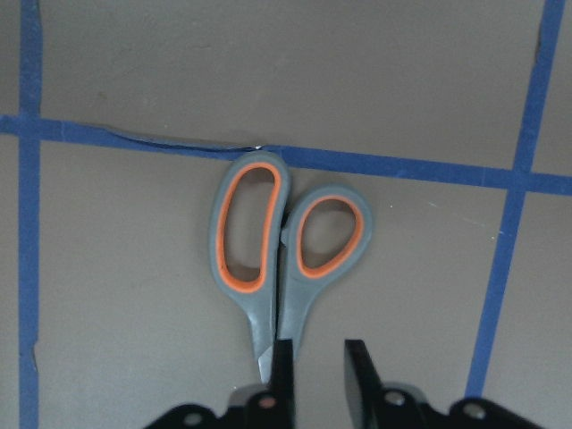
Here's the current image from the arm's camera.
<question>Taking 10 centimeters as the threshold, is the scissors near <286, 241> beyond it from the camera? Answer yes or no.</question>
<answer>yes</answer>
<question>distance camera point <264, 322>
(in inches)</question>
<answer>~8 inches</answer>
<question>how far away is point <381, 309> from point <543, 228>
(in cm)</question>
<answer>~9 centimeters</answer>
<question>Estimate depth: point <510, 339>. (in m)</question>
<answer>~0.23 meters</answer>
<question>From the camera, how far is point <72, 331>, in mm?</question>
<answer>~212 millimeters</answer>
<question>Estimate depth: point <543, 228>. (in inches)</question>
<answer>~8 inches</answer>
